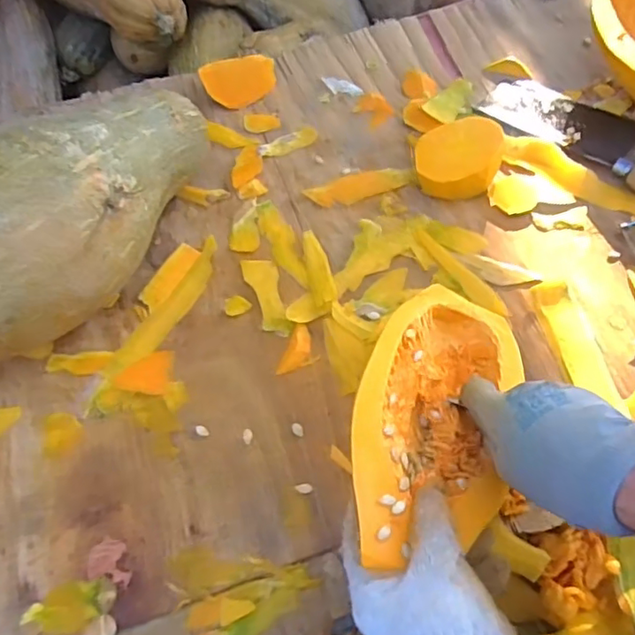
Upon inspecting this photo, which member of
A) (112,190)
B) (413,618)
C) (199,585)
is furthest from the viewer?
(112,190)

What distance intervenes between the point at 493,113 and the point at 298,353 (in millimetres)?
359

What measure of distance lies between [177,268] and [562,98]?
45.5 cm

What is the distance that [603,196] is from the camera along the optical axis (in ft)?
1.879

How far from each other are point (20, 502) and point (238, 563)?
0.177 m

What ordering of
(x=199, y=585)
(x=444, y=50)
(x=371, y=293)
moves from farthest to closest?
(x=444, y=50) → (x=371, y=293) → (x=199, y=585)

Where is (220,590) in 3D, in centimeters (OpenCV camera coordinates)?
(-6.9, 19.5, 42.3)

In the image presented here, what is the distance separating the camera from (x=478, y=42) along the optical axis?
2.312ft

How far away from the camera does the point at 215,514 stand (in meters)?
0.449

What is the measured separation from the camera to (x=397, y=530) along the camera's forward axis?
365 millimetres

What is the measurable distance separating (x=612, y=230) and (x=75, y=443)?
0.516 m

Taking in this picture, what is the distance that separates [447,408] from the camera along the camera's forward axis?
16.33 inches

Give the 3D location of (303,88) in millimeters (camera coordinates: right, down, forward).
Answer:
(-14, -262, 688)

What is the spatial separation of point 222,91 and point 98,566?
49.0 centimetres

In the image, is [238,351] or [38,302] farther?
[238,351]

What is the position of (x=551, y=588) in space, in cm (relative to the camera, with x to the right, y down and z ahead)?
(18.0, 20.8, 43.7)

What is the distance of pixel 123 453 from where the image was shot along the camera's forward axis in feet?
1.568

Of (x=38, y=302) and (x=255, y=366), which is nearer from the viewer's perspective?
(x=38, y=302)

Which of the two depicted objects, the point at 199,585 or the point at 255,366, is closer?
the point at 199,585

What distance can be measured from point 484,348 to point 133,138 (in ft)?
1.115

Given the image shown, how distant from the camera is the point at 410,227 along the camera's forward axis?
22.65 inches

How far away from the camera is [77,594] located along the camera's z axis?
0.426 m

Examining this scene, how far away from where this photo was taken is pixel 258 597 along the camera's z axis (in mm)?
422
